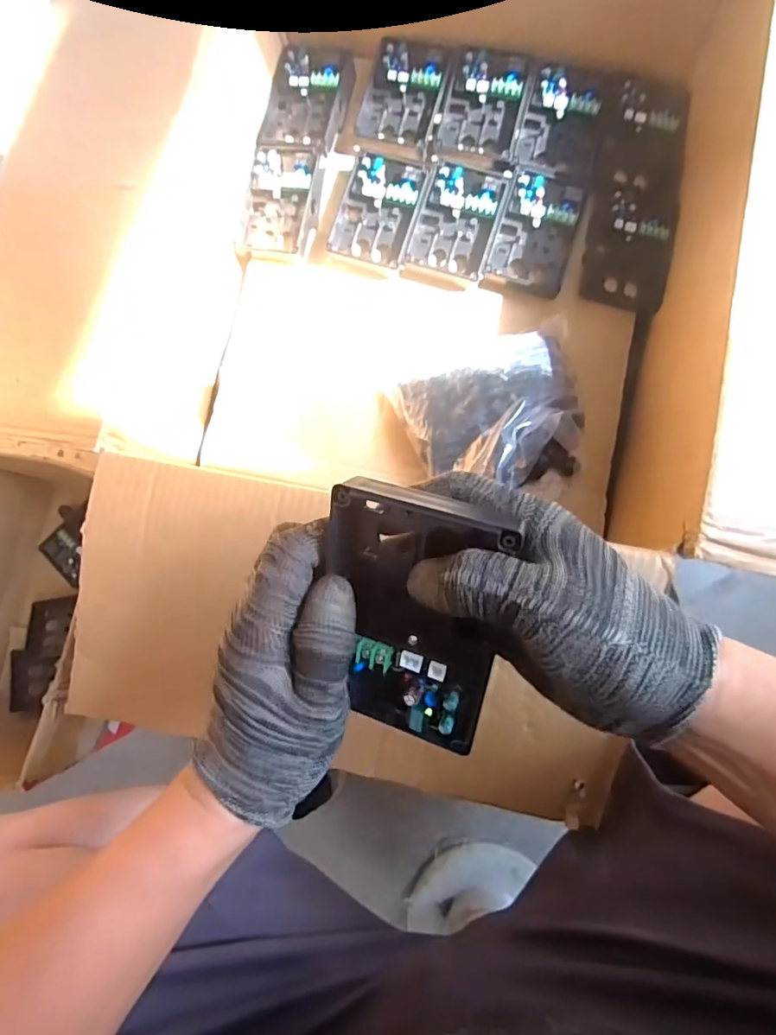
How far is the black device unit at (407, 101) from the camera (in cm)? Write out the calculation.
Endpoints: (418, 42), (386, 143)
True span ≈ 11.9 cm
Span in pixels = √((418 - 386)² + (143 - 42)²) = 106 px
Focal length ≈ 510 px
Distance from the camera = focal length × true span / span in pixels = 510 × 11.9 / 106 = 57.3 cm
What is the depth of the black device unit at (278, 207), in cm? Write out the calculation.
Endpoints: (283, 147), (283, 255)
True span ≈ 12.3 cm
Span in pixels = 255 - 147 = 108 px
Distance from the camera = focal length × true span / span in pixels = 510 × 12.3 / 108 = 58.1 cm
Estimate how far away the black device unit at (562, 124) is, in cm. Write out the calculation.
Endpoints: (575, 66), (547, 174)
True span ≈ 12.1 cm
Span in pixels = √((575 - 547)² + (174 - 66)²) = 112 px
Distance from the camera = focal length × true span / span in pixels = 510 × 12.1 / 112 = 55.1 cm
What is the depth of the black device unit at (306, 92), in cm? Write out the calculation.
Endpoints: (321, 50), (296, 148)
True span ≈ 11.7 cm
Span in pixels = √((321 - 296)² + (148 - 50)²) = 101 px
Distance from the camera = focal length × true span / span in pixels = 510 × 11.7 / 101 = 59.1 cm
